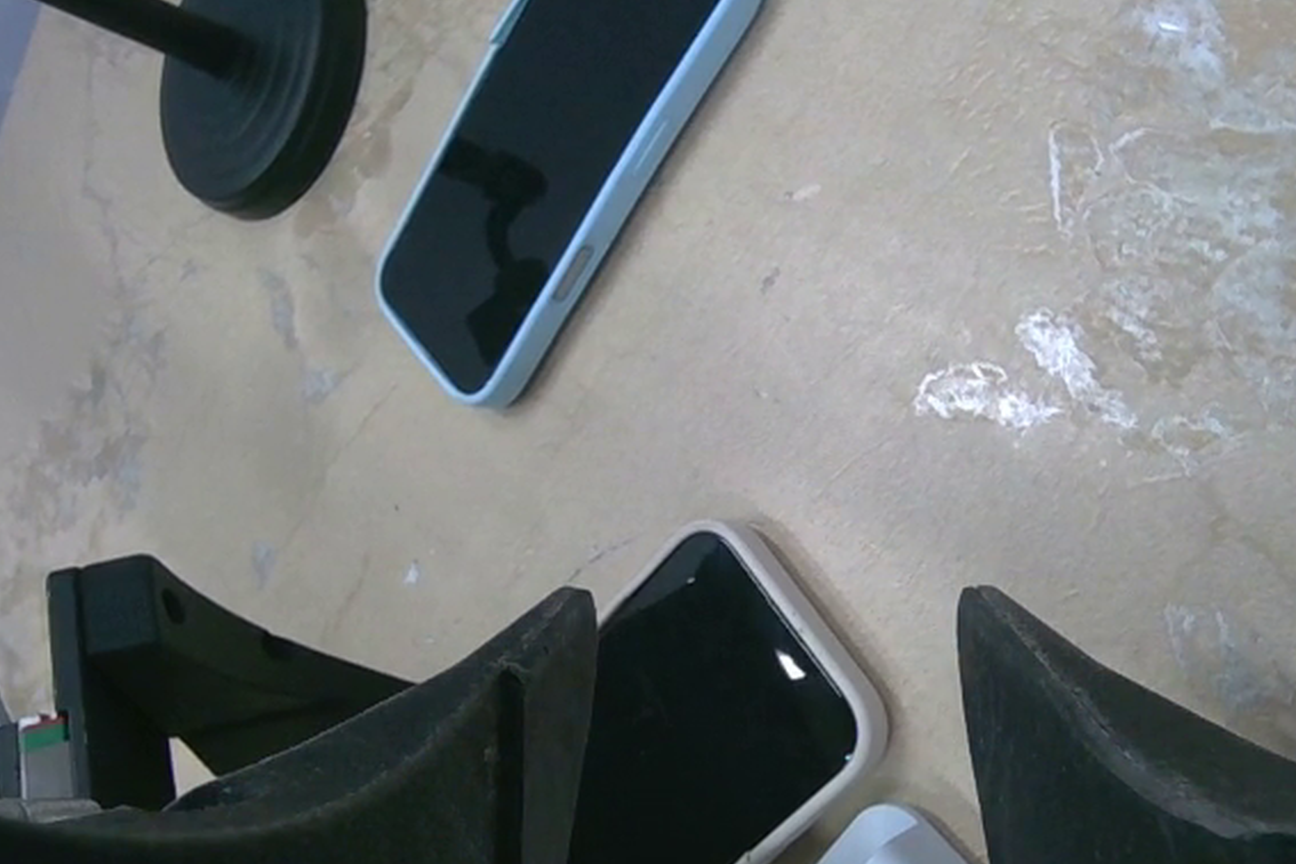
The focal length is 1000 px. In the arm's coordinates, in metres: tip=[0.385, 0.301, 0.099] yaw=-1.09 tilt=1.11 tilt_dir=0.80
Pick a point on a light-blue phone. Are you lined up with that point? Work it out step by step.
Light-blue phone: at (616, 35)
Going straight down, the gripper lands at: (985, 610)
Gap right in the picture ≈ -0.093 m
Gap up in the picture ≈ 0.158 m
Picture right, in the arm's axes = (cos(yaw), sin(yaw)) = (cos(-1.09), sin(-1.09)) = (0.462, -0.887)
Picture up, in the arm's axes = (-sin(yaw), cos(yaw)) = (0.887, 0.462)
Move = gap right × picture right + gap up × picture up = -0.093 × (0.462, -0.887) + 0.158 × (0.887, 0.462) = (0.097, 0.155) m
Target = tip + move = (0.385, 0.301) + (0.097, 0.155) = (0.482, 0.456) m
Length of the move = √(0.097² + 0.155²) = 0.183 m
Lined up (within 0.02 m)? 0.183 ≥ 0.02, so no
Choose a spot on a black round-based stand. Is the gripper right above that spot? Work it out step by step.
Black round-based stand: at (259, 40)
Going straight down, the gripper lands at: (985, 610)
Gap right in the picture ≈ -0.257 m
Gap up in the picture ≈ 0.208 m
Picture right, in the arm's axes = (cos(yaw), sin(yaw)) = (cos(-1.09), sin(-1.09)) = (0.462, -0.887)
Picture up, in the arm's axes = (-sin(yaw), cos(yaw)) = (0.887, 0.462)
Move = gap right × picture right + gap up × picture up = -0.257 × (0.462, -0.887) + 0.208 × (0.887, 0.462) = (0.066, 0.324) m
Target = tip + move = (0.385, 0.301) + (0.066, 0.324) = (0.451, 0.625) m
Length of the move = √(0.066² + 0.324²) = 0.331 m
Lined up (within 0.02 m)? 0.331 ≥ 0.02, so no
